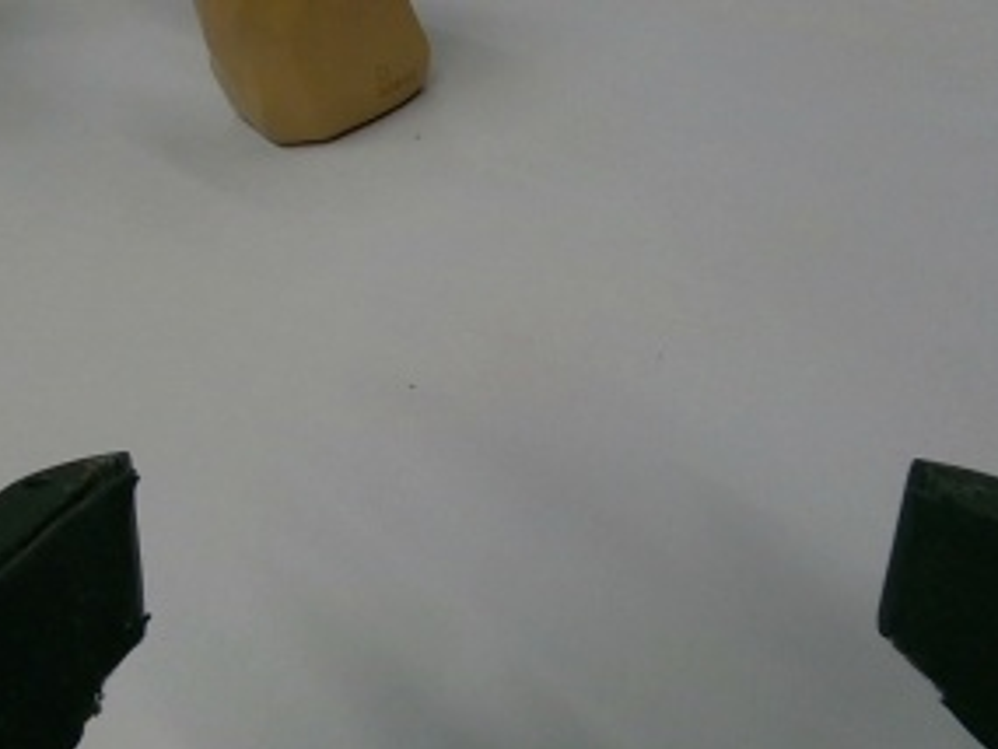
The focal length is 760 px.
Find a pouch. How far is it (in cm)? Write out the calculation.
Position in the image: (316, 64)
Endpoints: (215, 73), (428, 73)
Size in pixels = 428 - 215 = 213 px
True size ≈ 8.2 cm
Depth = focal length × true size / size in pixels = 760 × 8.2 / 213 = 29.3 cm
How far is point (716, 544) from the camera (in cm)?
16.2
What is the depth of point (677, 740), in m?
0.138
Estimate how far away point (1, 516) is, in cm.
7.5
